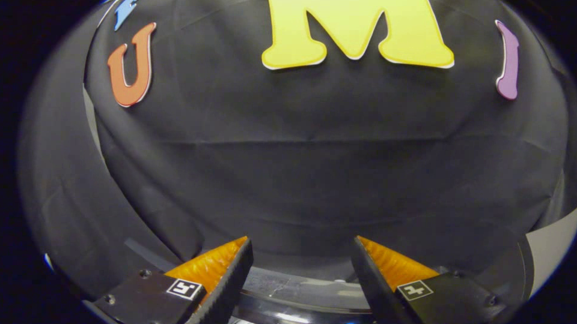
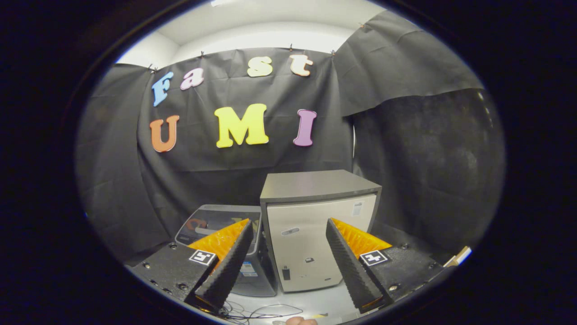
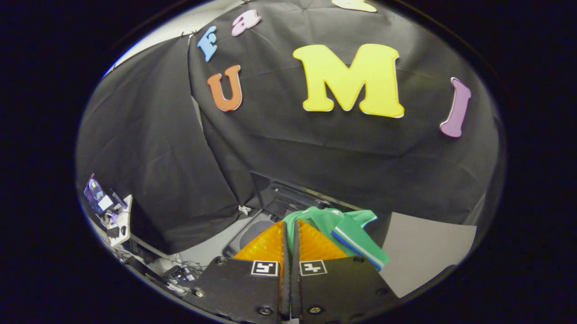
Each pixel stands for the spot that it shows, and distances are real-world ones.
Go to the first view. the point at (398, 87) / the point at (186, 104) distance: 40.9 centimeters
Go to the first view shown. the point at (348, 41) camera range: 22.4 centimeters
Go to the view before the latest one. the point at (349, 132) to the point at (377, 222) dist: 56.0 centimeters
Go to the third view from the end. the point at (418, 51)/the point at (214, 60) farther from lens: The point at (214, 60)
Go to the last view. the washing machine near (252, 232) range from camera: 49.7 centimeters
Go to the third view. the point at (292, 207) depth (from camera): 40.4 centimeters
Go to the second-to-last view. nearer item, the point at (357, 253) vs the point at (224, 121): The point at (357, 253)
